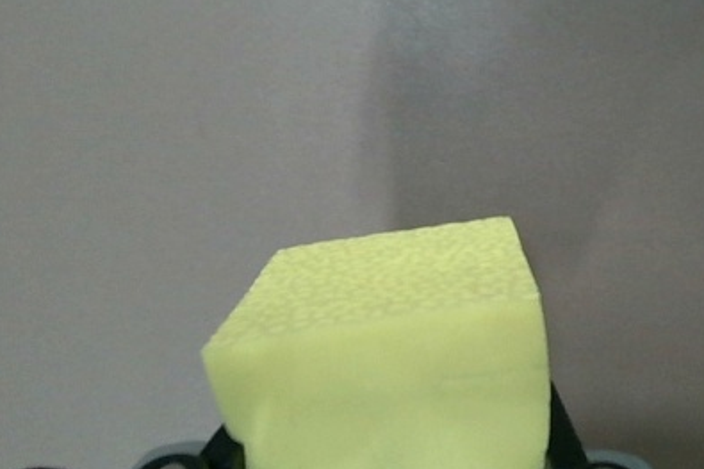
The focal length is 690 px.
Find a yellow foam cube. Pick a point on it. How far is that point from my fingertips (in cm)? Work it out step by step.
Where the fingertips would meet: pixel (406, 433), depth ~ 16.4 cm
Yellow foam cube: pixel (378, 373), depth ~ 11.8 cm
Ahead = object depth - fingertip depth = 11.8 - 16.4 = -4.6 cm
Right of the fingertips ~ -0.2 cm
Down from the fingertips ~ -2.8 cm
Straight-line distance = sqrt(ahead**2 + right**2 + down**2) = sqrt((-4.6)**2 + (-0.2)**2 + (-2.8)**2) = 5.4 cm
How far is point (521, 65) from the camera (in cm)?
23.2
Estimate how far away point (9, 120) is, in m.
0.24
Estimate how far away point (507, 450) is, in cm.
12.0
